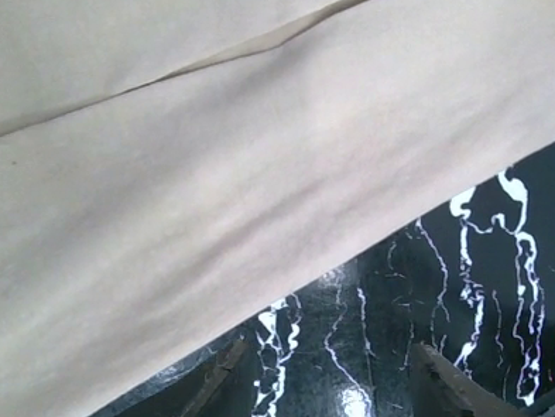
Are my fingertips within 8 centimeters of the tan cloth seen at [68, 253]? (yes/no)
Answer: no
